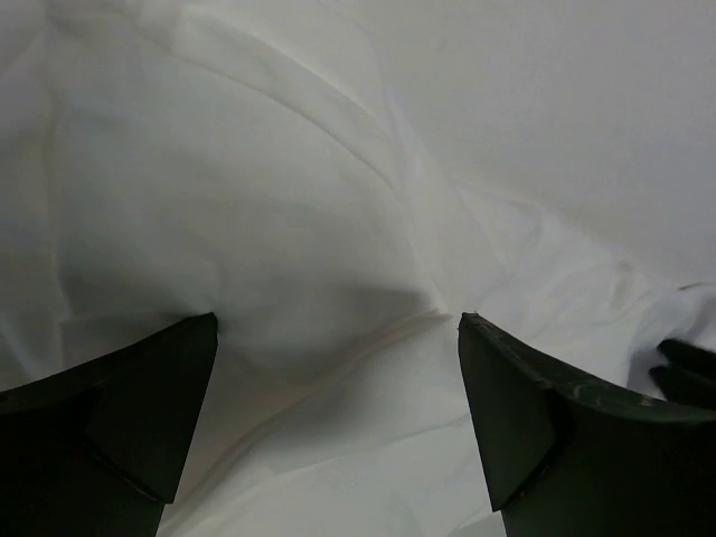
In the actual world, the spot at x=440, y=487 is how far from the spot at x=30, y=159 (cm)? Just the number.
26
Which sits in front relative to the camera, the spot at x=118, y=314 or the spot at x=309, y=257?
spot at x=118, y=314
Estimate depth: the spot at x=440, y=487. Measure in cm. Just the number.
26
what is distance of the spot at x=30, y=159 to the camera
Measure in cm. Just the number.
11
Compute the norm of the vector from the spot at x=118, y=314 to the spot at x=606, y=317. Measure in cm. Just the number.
30
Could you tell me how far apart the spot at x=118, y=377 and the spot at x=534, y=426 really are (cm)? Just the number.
9
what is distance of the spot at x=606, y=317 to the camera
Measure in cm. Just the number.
30
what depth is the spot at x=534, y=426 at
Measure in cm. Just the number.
9
